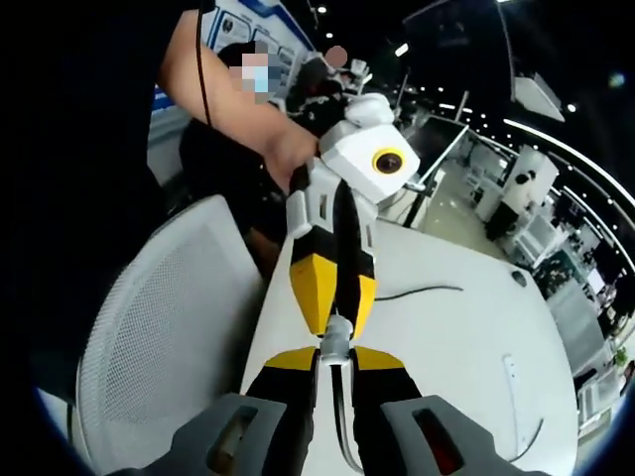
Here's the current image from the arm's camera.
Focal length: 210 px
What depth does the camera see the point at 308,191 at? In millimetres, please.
146 millimetres.
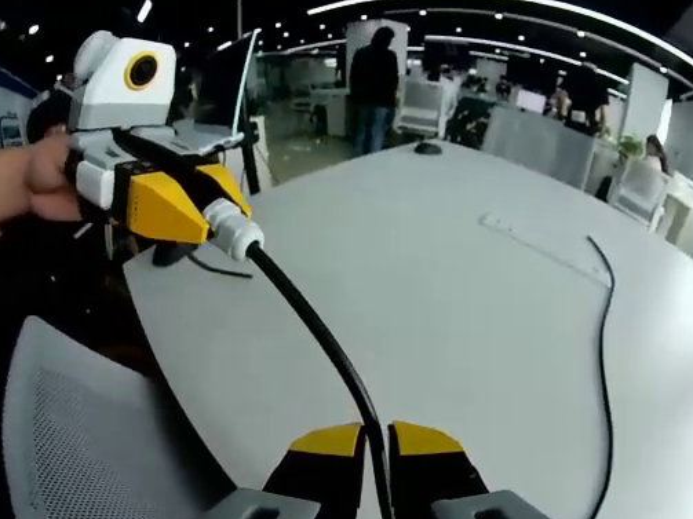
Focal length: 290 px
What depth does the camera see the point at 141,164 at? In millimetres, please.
120 millimetres.
